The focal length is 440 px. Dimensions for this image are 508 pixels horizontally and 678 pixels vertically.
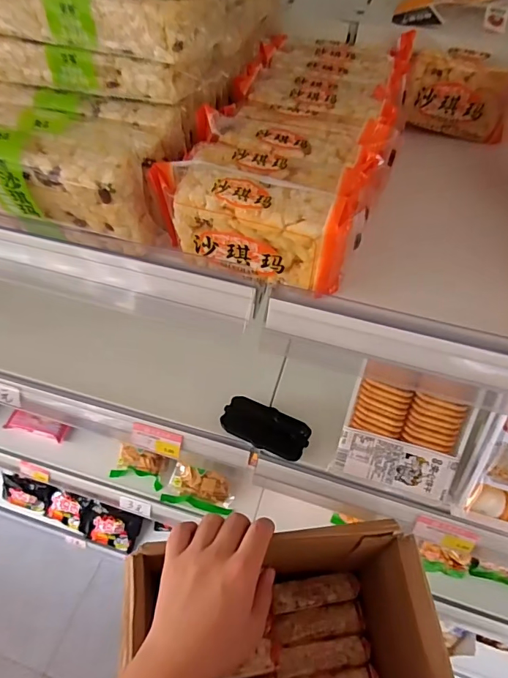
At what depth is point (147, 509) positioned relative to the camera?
0.908 meters

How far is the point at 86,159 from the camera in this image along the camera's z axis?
27.4 centimetres

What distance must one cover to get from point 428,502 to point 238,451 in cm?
23.5

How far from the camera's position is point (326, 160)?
12.07 inches

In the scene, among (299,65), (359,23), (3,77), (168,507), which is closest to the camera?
(3,77)

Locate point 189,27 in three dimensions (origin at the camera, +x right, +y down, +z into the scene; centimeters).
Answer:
(-4.0, -19.3, 27.0)

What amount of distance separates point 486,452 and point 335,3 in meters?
0.495

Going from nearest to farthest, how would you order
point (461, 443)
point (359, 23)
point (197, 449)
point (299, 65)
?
point (299, 65) < point (359, 23) < point (461, 443) < point (197, 449)

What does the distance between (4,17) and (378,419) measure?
19.23 inches

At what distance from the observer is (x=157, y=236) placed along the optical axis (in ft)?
1.081

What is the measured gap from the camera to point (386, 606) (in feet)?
1.574

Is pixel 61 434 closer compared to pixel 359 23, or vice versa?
pixel 359 23

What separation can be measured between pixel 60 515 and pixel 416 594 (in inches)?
46.21

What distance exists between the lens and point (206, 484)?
2.931ft

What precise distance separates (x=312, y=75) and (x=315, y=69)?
0.50 inches

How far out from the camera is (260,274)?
31.1 cm

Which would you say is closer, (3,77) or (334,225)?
(334,225)

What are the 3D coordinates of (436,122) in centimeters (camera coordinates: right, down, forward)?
(18.6, -22.1, 44.5)

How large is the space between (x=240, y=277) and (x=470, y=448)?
13.67 inches

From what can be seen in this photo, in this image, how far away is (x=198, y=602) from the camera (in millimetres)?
365

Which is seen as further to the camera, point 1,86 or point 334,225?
point 1,86

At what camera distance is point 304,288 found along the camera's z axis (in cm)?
30.7

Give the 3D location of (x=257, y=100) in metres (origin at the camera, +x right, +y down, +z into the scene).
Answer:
(0.003, -0.192, 0.351)
